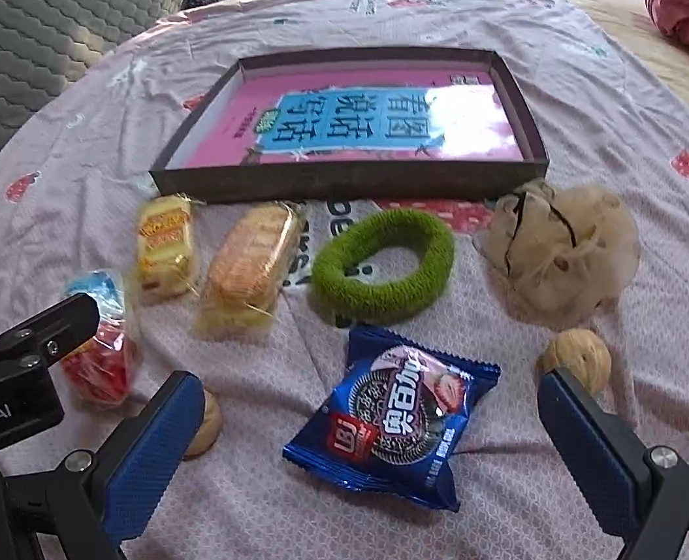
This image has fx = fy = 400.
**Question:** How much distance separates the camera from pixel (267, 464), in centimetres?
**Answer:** The camera is 15.9 centimetres from pixel (267, 464).

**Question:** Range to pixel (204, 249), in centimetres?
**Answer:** Close to 26.3 centimetres.

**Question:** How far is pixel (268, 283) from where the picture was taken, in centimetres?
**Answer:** 21.1 centimetres, roughly.

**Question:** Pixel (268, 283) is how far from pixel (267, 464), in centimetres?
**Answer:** I'd say 9.4 centimetres.

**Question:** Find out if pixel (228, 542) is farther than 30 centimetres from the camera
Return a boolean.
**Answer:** false

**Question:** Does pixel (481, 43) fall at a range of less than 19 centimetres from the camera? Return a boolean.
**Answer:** false

